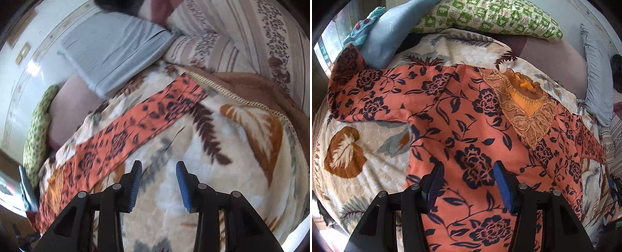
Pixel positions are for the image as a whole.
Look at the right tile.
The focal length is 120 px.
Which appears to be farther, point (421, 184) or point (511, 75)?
point (511, 75)

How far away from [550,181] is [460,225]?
0.20 m

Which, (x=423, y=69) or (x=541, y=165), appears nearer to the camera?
(x=541, y=165)

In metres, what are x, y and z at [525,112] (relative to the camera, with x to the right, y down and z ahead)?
(0.140, -0.050, 0.270)

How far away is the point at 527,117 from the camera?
0.877ft

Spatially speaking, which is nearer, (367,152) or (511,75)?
(367,152)

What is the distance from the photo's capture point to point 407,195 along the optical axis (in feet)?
0.21

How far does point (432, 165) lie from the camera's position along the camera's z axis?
6.20 inches

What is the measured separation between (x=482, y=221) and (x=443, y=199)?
0.07 metres

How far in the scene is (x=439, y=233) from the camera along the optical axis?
0.14 meters

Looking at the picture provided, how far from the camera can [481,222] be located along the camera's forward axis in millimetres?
148

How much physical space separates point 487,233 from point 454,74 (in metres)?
0.32

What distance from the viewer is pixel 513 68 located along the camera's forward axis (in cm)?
35.5

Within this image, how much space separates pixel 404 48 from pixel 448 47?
5.62 inches

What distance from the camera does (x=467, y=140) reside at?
211 mm

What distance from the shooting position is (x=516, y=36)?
34.5 centimetres

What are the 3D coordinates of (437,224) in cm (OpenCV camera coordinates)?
(-4.6, 13.8, 13.9)
